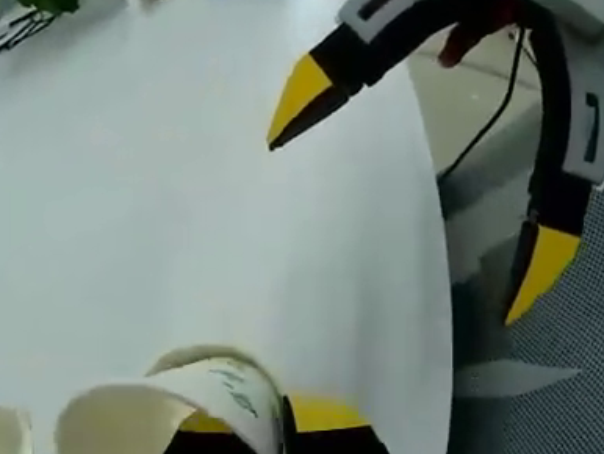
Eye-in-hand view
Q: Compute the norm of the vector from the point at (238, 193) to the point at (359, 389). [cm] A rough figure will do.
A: roughly 19 centimeters
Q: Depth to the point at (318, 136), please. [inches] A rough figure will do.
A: Estimated at 13 inches.
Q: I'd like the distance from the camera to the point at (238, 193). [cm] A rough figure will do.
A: I'd say 29 centimeters.
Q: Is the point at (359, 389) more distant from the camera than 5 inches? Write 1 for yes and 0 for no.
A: 1
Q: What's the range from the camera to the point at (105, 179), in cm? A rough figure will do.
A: I'd say 30 centimeters.
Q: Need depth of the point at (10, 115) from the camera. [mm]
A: Roughly 348 millimeters.
